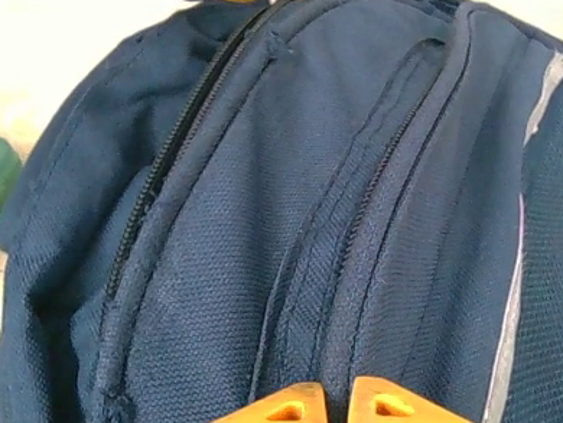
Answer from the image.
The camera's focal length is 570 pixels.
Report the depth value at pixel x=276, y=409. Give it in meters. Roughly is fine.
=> 0.08
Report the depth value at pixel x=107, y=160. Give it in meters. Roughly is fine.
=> 0.19
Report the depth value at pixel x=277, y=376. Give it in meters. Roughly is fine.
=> 0.13
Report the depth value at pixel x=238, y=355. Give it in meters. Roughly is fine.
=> 0.13
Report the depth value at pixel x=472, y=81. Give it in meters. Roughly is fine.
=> 0.18
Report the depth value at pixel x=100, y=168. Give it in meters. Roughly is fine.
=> 0.19
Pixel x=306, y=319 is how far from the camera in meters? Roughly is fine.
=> 0.13
